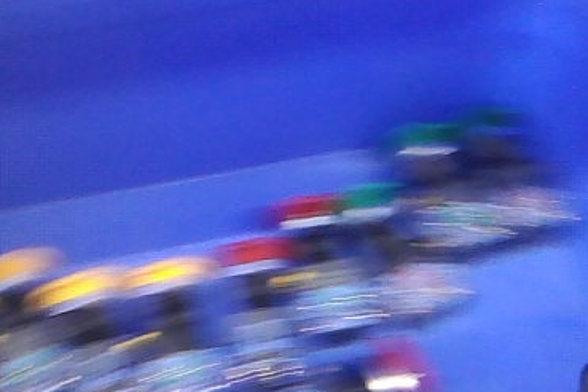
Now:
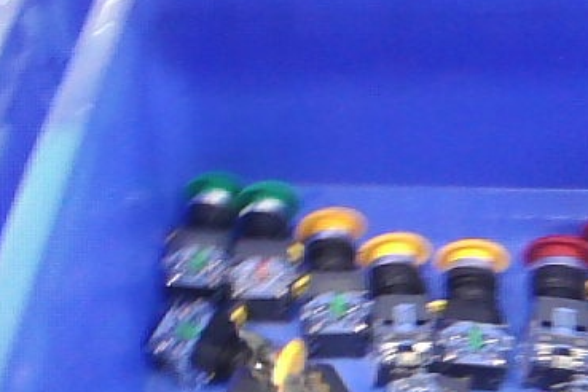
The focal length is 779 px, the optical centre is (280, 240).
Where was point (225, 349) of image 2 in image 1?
out of view
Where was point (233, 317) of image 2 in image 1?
out of view
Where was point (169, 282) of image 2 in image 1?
out of view
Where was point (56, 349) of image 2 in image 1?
out of view
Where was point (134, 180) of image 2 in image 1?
out of view
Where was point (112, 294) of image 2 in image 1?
out of view
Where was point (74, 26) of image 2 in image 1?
out of view
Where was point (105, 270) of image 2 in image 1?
out of view
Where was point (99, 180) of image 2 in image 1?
out of view
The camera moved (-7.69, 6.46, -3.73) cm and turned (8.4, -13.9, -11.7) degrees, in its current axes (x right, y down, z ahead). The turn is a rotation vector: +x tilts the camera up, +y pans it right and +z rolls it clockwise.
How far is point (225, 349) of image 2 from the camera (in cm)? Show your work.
In image 1: out of view, so can't triangulate
Depth ~ 39.5 cm
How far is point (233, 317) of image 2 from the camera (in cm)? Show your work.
In image 1: out of view, so can't triangulate
Depth ~ 40.7 cm
